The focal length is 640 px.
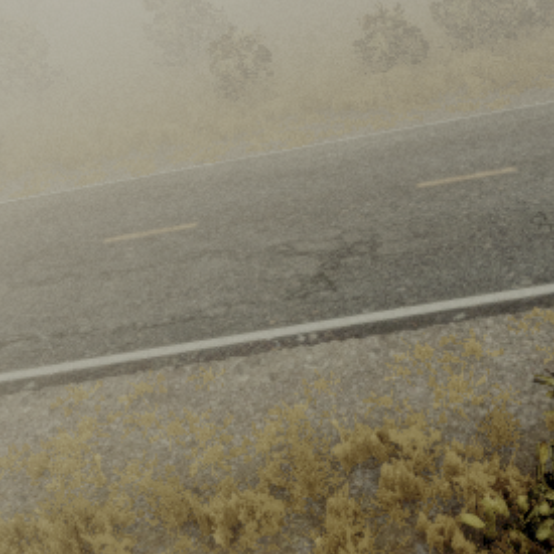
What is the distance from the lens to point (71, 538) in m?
6.48

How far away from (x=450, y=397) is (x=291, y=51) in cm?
2098

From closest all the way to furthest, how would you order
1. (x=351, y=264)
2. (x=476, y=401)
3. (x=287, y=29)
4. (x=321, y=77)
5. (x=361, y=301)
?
(x=476, y=401) → (x=361, y=301) → (x=351, y=264) → (x=321, y=77) → (x=287, y=29)

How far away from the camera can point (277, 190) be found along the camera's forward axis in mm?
12617

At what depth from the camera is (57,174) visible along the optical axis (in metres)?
17.3

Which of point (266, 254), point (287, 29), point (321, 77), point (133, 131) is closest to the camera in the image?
point (266, 254)

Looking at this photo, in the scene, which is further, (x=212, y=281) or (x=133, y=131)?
(x=133, y=131)

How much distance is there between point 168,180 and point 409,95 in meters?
6.73

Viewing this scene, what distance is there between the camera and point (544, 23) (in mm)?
19413

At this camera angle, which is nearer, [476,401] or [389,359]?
[476,401]

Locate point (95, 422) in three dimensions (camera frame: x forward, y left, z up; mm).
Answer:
(7965, 2165, -1722)

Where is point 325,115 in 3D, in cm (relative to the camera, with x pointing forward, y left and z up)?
(1718, -134, 440)

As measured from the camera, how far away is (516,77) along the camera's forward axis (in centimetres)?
1587

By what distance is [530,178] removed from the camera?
10809 millimetres

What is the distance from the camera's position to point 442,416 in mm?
6849

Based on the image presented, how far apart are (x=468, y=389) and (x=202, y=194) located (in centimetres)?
770

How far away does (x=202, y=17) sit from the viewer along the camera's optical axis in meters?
25.0

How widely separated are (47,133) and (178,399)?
1555cm

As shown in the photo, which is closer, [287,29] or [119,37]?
[287,29]

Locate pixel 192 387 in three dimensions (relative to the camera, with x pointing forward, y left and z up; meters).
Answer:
(8.32, 1.05, -1.38)

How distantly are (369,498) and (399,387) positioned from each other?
157 centimetres

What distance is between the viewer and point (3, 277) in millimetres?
11702
